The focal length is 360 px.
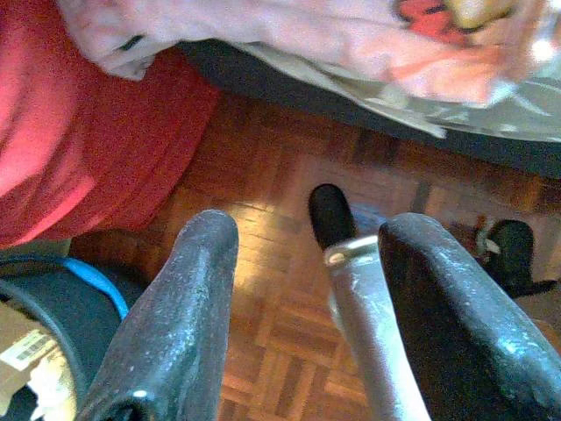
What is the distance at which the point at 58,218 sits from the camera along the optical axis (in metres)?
0.435

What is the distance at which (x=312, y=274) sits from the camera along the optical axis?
2.200 ft

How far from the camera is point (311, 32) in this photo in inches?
10.52

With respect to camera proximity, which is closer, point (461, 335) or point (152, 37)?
point (461, 335)

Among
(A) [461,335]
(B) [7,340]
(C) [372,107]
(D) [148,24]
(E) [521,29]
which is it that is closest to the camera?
(A) [461,335]

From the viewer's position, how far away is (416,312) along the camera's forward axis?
0.260 ft

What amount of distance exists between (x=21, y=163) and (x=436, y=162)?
60.0 centimetres

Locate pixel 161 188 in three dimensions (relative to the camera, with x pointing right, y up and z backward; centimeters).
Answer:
(-21.4, 3.7, -62.4)

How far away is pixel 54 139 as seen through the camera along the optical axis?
0.378 meters

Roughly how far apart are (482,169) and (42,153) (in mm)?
652

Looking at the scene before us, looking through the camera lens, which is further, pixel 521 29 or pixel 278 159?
pixel 278 159

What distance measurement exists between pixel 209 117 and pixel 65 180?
0.297 metres

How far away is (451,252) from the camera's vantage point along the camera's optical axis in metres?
0.074

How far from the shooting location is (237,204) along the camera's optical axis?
679mm

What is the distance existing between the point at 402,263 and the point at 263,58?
333mm

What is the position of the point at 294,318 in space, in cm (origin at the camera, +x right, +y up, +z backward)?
(2.0, -20.9, -67.9)

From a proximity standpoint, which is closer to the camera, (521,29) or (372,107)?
(521,29)

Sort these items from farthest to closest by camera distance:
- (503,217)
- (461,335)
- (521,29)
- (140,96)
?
1. (503,217)
2. (140,96)
3. (521,29)
4. (461,335)

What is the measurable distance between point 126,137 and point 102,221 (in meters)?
0.138

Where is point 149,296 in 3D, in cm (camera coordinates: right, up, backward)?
(-2.4, -1.5, -6.2)

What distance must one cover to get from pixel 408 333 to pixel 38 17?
0.408 metres

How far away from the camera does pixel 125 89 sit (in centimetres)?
44.7

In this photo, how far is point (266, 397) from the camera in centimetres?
69.6
